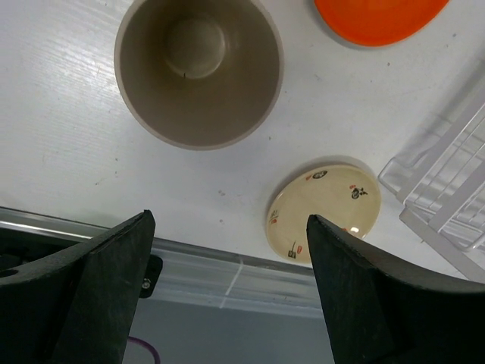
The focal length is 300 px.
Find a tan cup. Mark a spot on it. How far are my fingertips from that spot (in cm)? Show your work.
Where the fingertips would meet: pixel (229, 219), depth ≈ 14.9 cm
Tan cup: pixel (198, 72), depth ≈ 27.2 cm
Forward = object depth − fingertip depth = 27.2 − 14.9 = 12.3 cm
Right of the fingertips ≈ -3.3 cm
Down from the fingertips ≈ -12.0 cm
Total distance = √(forward² + right² + down²) = √(12.3² + (-3.3)² + (-12.0)²) = 17.5 cm
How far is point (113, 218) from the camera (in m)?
0.339
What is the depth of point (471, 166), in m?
0.397
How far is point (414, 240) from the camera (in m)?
0.456
